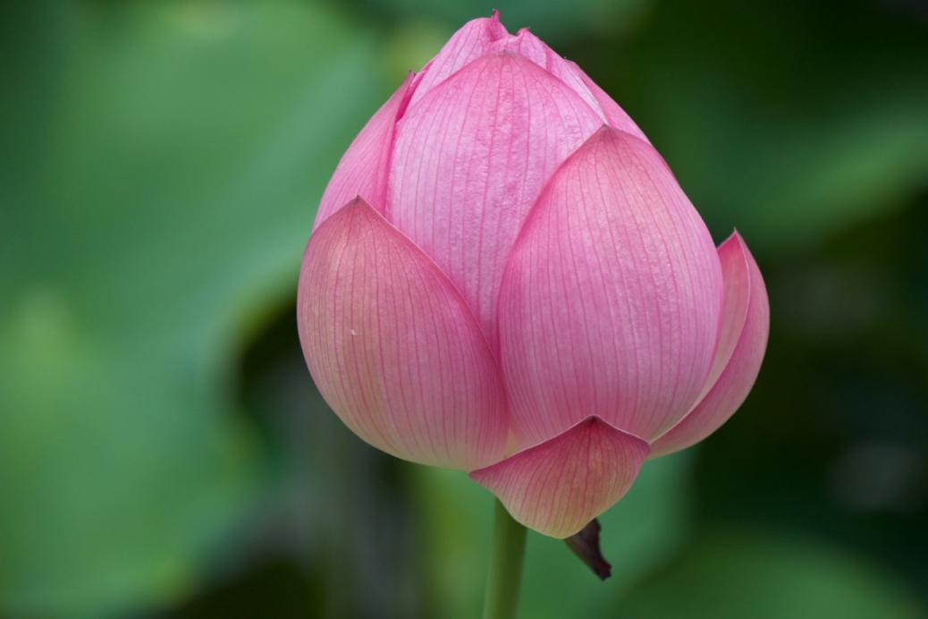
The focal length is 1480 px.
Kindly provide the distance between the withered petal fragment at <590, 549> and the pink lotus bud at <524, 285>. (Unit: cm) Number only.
8
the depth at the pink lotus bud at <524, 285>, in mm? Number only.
305
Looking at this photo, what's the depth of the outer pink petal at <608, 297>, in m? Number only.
0.30
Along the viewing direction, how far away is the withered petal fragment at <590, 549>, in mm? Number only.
345
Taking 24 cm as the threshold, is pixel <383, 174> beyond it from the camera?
yes
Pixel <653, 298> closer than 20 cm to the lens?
no
